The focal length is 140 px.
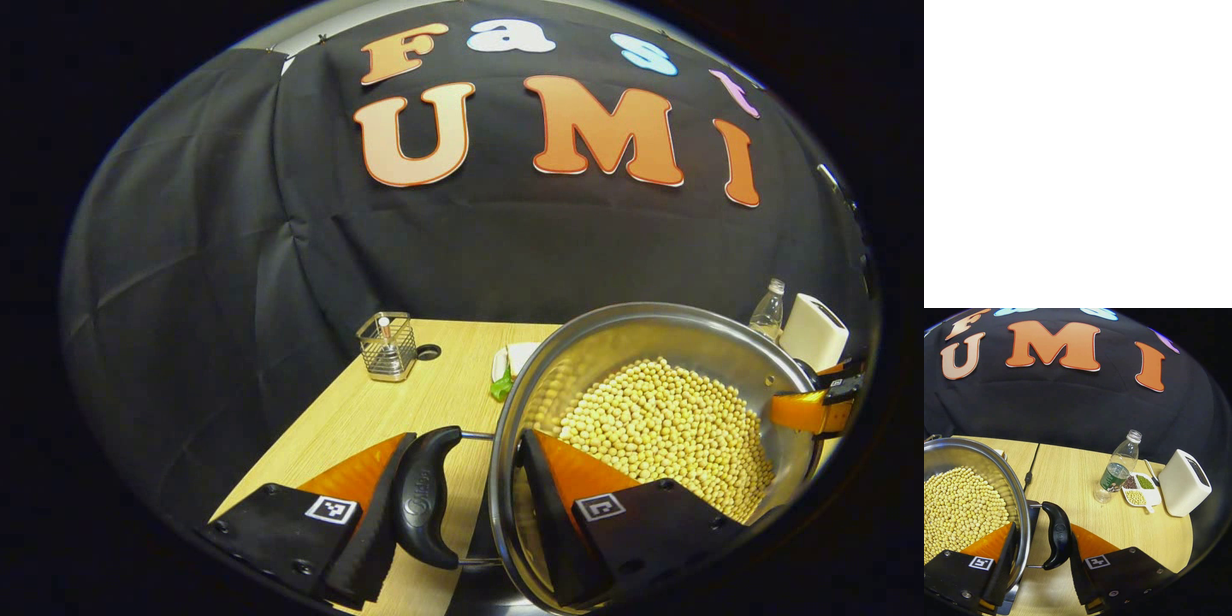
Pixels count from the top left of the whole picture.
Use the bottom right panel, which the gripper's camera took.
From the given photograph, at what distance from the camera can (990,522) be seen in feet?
0.41

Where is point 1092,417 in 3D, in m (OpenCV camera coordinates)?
(0.058, -0.171, 0.446)

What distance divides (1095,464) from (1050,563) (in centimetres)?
34.0

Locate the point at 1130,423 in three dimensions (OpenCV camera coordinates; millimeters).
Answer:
(206, -156, 472)

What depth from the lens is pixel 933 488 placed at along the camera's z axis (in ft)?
0.37

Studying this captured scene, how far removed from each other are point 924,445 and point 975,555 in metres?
0.20

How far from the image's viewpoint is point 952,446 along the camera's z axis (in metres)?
0.13

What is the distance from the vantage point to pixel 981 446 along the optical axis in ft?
0.45

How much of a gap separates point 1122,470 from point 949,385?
65.8 cm

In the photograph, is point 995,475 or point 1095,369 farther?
point 1095,369

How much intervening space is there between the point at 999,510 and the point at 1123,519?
0.24m

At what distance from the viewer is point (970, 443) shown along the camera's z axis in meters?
0.13

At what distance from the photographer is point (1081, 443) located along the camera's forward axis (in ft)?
1.70

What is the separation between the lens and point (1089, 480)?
33.6cm

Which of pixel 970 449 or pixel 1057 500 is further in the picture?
pixel 1057 500

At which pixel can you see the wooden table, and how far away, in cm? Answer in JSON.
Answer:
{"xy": [1071, 479], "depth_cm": 32.3}

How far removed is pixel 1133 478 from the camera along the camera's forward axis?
1.210 ft
